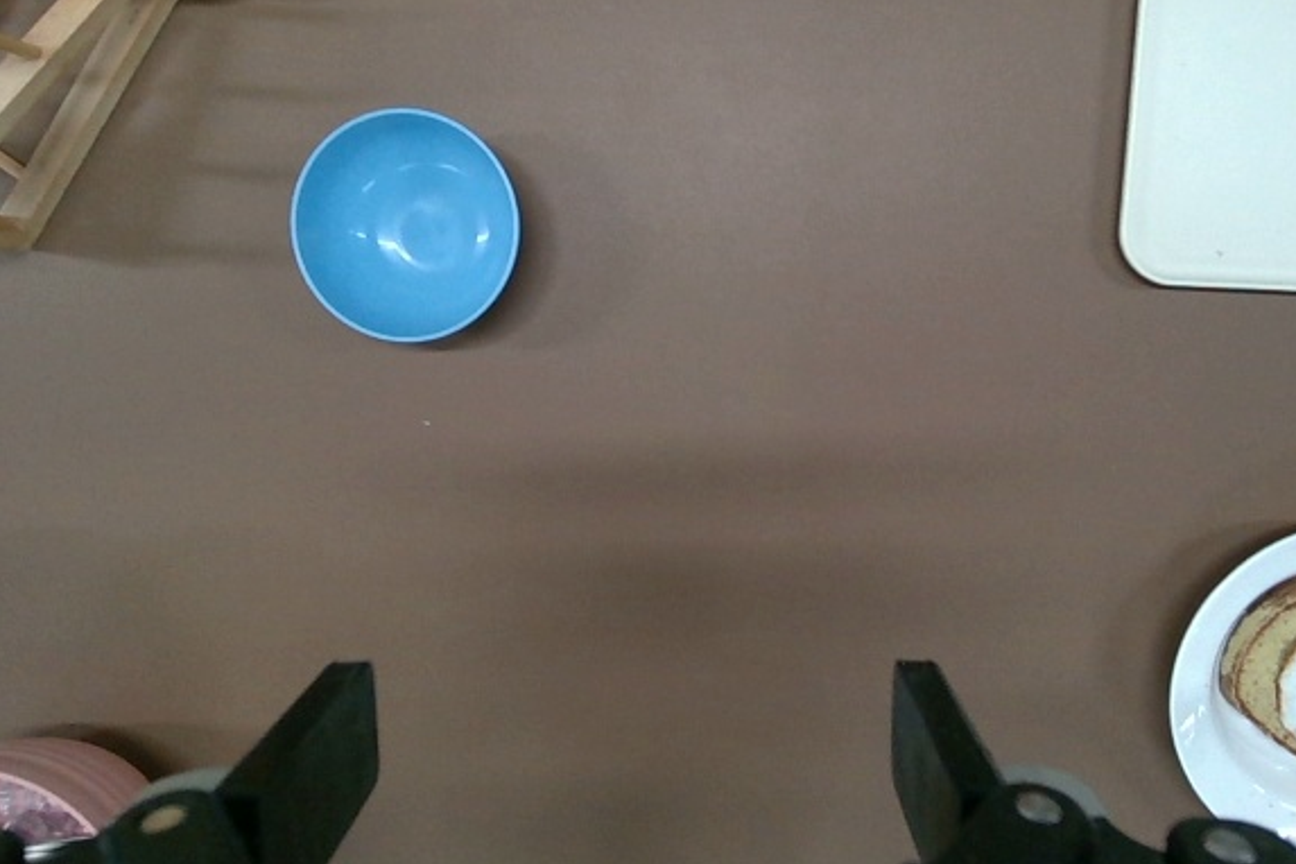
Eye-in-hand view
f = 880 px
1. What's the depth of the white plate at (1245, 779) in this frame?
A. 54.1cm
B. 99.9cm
A
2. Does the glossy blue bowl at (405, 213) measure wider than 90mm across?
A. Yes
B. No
A
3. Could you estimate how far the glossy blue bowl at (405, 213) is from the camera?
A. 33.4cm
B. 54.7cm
B
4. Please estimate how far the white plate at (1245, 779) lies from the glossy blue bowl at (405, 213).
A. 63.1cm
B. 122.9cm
A
